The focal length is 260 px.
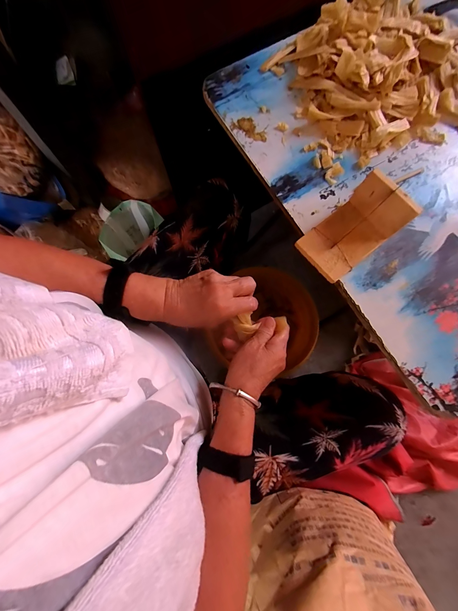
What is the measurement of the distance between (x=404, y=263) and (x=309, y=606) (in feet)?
1.72

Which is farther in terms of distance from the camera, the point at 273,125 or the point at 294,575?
the point at 294,575

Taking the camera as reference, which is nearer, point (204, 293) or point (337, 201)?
point (204, 293)

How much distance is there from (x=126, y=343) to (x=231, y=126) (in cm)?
35.9

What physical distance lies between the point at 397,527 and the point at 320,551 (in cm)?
39.8

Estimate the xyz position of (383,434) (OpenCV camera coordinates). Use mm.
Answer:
(230, 193, 391)

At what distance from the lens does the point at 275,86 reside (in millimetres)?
416

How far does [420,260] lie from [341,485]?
0.59 meters

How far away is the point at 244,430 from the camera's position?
30.0 cm

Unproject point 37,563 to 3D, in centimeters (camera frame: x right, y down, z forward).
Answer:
(-9.5, 12.8, 13.0)

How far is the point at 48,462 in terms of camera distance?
159mm

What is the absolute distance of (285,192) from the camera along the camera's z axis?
0.38 m

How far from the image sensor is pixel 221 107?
1.321ft

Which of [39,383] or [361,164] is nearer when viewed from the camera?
[39,383]

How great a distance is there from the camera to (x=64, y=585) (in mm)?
132

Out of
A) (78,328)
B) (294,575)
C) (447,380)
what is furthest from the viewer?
(294,575)

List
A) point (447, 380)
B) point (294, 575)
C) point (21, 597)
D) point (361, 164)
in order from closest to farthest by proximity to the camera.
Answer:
point (21, 597) < point (447, 380) < point (361, 164) < point (294, 575)

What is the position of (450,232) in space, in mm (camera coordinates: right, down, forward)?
(308, -102, 364)

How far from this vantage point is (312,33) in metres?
0.41

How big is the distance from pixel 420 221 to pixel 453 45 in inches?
10.73

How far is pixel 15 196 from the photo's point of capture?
614 mm

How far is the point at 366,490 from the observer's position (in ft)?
2.06

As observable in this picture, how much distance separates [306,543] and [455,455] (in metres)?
0.46
